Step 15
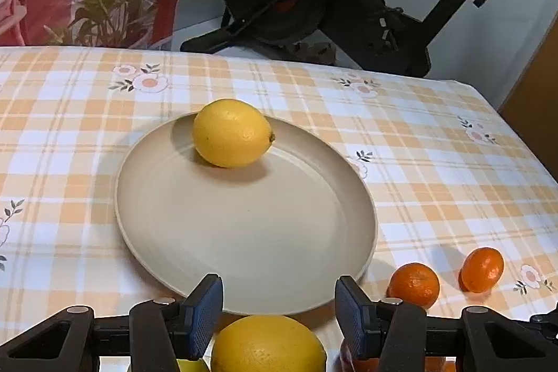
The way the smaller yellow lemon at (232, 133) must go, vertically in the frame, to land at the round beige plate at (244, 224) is down.
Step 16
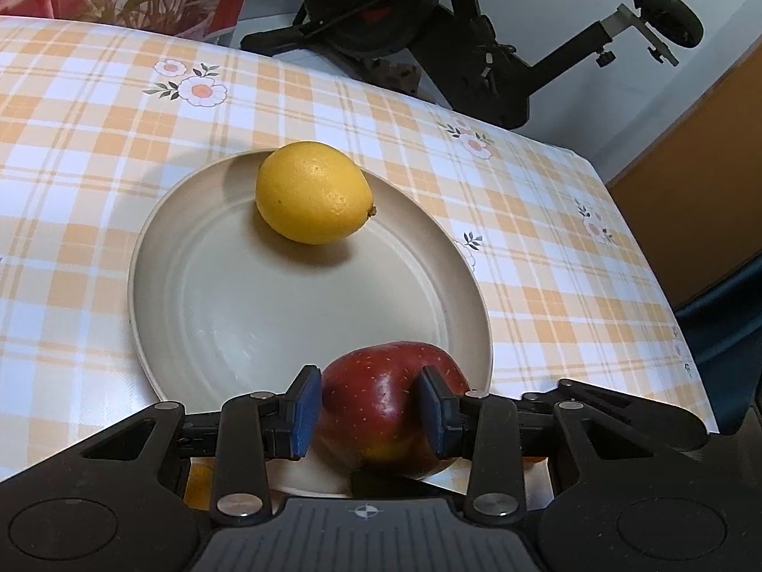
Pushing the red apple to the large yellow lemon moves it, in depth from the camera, farther
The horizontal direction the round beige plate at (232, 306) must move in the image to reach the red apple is right.
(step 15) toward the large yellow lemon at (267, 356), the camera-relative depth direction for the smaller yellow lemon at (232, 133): closer
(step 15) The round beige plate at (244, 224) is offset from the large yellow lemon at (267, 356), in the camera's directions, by 0.020 m left, 0.056 m up and 0.113 m forward.
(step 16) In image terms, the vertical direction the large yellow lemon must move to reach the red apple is down.
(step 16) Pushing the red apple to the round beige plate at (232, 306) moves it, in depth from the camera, farther
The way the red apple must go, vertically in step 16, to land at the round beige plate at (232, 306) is up.
